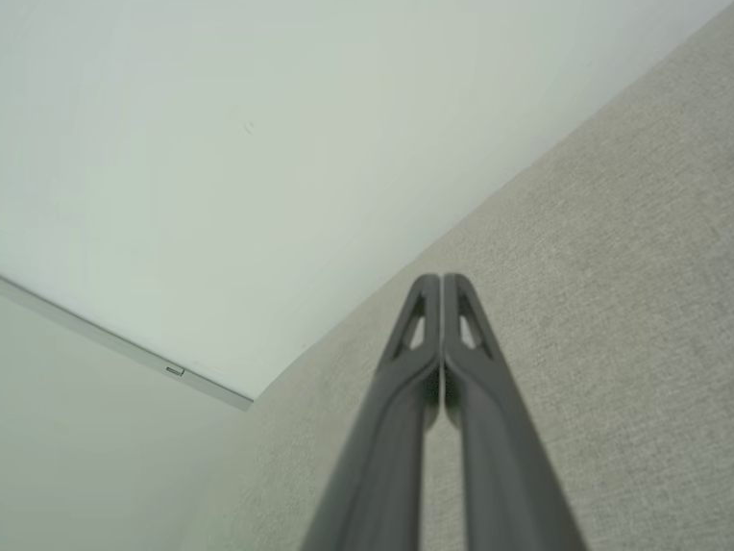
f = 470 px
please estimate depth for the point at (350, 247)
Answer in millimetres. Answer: Depth: 801 mm.
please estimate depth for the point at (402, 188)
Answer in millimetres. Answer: Depth: 704 mm.
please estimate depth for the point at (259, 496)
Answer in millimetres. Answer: Depth: 521 mm.
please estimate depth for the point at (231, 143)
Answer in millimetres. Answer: Depth: 725 mm.
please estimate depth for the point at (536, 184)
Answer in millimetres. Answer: Depth: 398 mm.
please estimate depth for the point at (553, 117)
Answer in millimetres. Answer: Depth: 584 mm.
